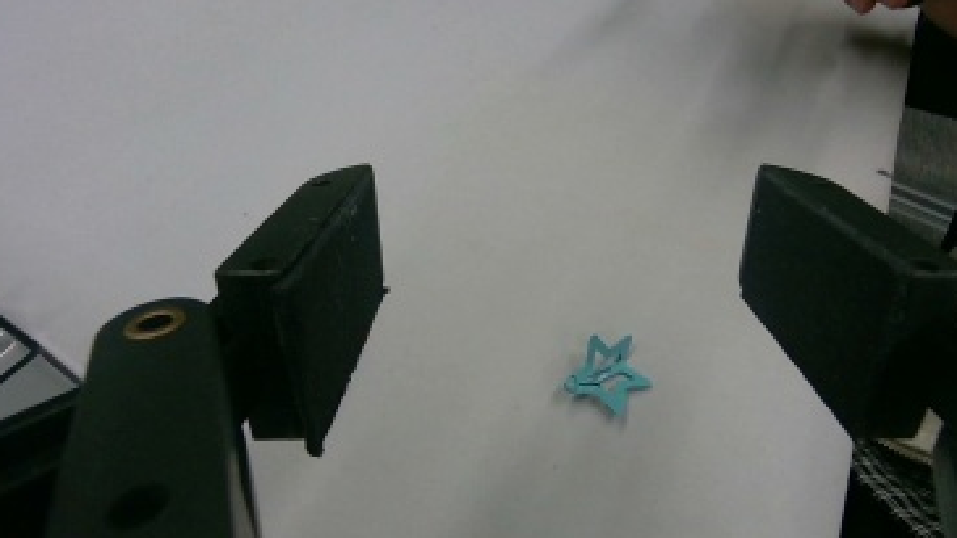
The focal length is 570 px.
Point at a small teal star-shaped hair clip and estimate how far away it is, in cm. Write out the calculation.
Position in the image: (604, 379)
Endpoints: (588, 358), (641, 387)
Span in the image = √((641 - 588)² + (387 - 358)²) = 60 px
Real span ≈ 1.9 cm
Depth = focal length · real span / span in the image = 570 · 1.9 / 60 = 18.1 cm
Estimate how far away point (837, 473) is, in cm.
16.8
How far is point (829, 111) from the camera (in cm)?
28.4
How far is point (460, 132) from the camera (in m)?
0.259
